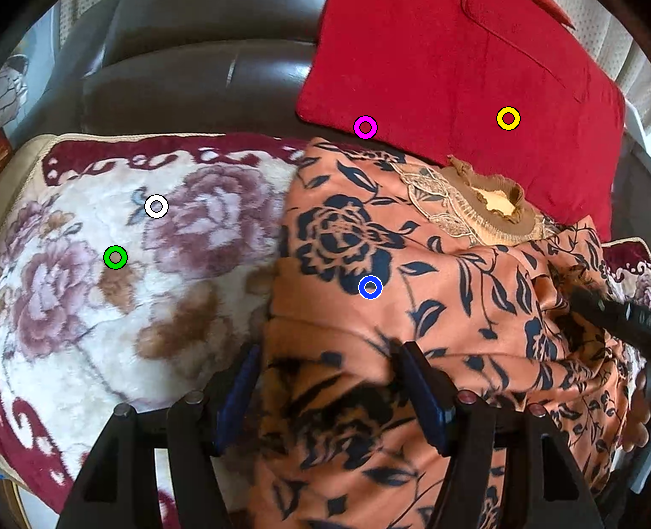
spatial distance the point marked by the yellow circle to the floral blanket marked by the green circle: 0.580 m.
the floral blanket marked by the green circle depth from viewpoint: 0.171 m.
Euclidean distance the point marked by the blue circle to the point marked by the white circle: 0.212 m.
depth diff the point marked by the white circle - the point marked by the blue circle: 0.081 m.
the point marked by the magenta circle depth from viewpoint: 0.325 m.
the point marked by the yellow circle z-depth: 0.324 m.
